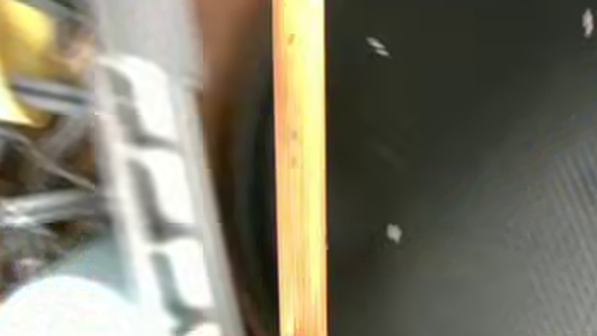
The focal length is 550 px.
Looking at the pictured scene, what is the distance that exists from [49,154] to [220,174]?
94 millimetres

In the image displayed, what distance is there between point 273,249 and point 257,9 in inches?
4.72

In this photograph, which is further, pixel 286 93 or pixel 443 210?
pixel 443 210

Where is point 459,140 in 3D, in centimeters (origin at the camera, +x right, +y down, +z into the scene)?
(7.9, -1.3, 26.8)

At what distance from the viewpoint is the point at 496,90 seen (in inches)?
10.38

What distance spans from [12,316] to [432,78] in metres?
0.208

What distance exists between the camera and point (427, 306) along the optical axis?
0.274 meters

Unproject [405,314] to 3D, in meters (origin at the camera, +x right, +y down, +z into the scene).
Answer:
(0.055, 0.076, 0.276)

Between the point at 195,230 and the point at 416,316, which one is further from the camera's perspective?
the point at 416,316

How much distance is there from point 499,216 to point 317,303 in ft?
0.659

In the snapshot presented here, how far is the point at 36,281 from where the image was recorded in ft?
0.666

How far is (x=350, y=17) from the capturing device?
0.896 ft

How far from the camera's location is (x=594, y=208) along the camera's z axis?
0.846 feet

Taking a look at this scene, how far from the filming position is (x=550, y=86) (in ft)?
0.852

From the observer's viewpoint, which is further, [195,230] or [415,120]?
[415,120]

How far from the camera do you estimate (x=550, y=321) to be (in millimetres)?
264

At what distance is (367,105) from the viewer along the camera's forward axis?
274 mm

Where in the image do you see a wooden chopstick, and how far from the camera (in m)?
(298,135), 0.090 m
